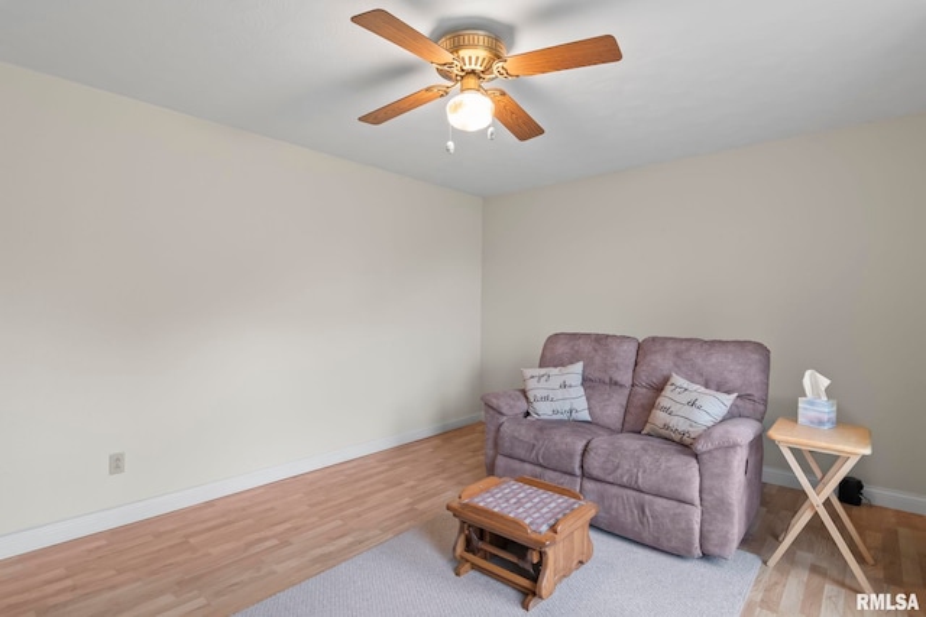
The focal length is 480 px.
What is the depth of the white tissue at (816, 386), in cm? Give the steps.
Edge pixels: (815, 370), (815, 399)
Physical size: about 15.3 cm
Size in the image = 399 - 370 = 29 px
Distance = focal length * physical size / size in the image = 480 * 15.3 / 29 = 253.2 cm
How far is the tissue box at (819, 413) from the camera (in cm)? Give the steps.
Edge pixels: (797, 413), (837, 413)
Physical size: about 19.9 cm
Size in the image = 837 - 797 = 40 px
Distance = focal length * physical size / size in the image = 480 * 19.9 / 40 = 238.8 cm
